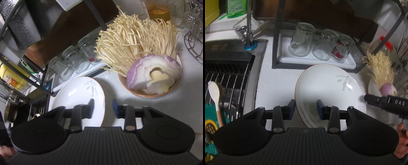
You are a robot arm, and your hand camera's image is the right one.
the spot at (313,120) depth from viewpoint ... 6.9 in
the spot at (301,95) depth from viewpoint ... 7.3 in
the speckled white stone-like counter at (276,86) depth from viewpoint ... 7.9 in
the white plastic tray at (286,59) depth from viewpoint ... 8.7 in
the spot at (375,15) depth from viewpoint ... 5.7 in
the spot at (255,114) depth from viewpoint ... 3.1 in
